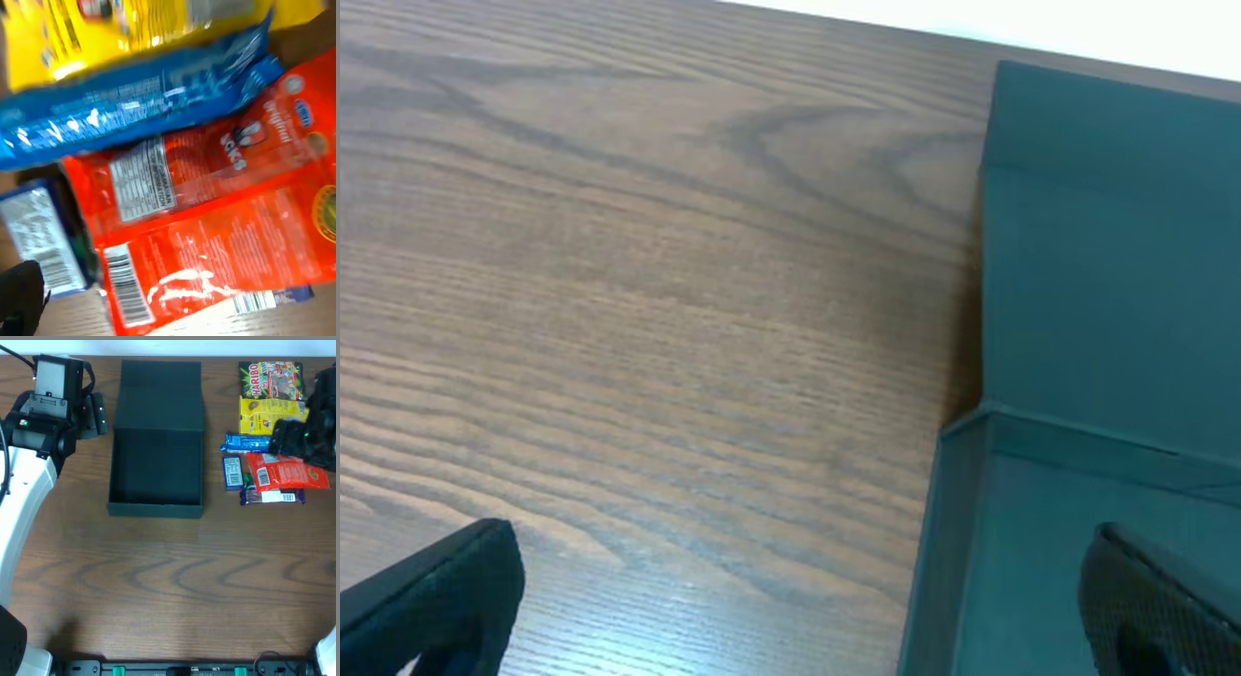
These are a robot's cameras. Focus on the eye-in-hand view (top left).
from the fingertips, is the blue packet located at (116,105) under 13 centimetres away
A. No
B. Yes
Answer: B. Yes
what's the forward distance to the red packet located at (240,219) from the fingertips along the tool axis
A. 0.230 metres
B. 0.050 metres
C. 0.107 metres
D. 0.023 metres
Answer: B. 0.050 metres
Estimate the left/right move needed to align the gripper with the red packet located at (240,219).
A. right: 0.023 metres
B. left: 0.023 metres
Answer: A. right: 0.023 metres
